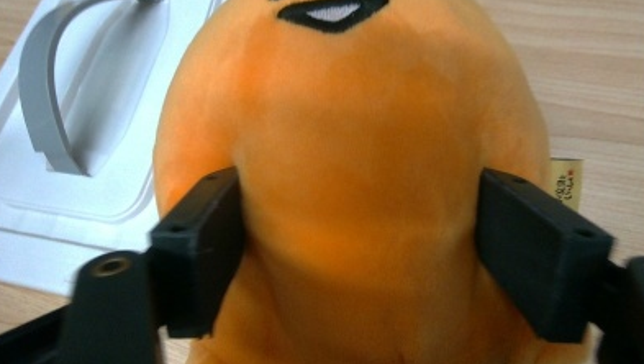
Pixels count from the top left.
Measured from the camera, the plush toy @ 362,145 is 84 millimetres away.
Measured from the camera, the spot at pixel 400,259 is 84 millimetres away.
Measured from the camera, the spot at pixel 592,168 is 155 millimetres away.
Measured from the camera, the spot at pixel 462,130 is 88 millimetres away.
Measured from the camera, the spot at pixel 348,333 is 87 millimetres away.
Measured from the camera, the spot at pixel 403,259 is 84 millimetres away.
